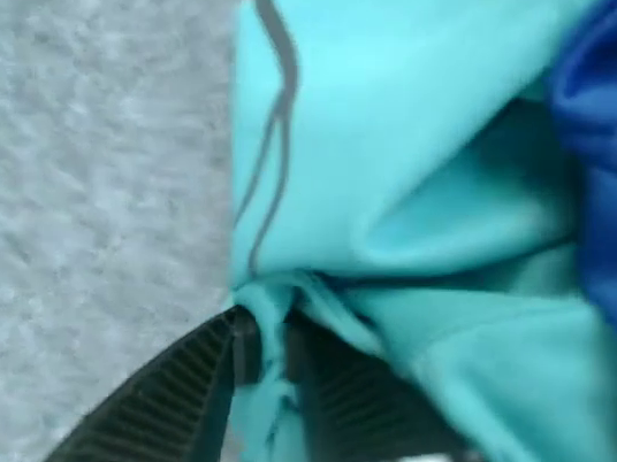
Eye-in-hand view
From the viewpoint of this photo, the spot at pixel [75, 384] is 13.3 centimetres away.
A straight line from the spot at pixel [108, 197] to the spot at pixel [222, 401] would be 5.5 centimetres long.
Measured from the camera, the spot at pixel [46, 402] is 13.4 centimetres away.
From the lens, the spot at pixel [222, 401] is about 10.5 centimetres away.
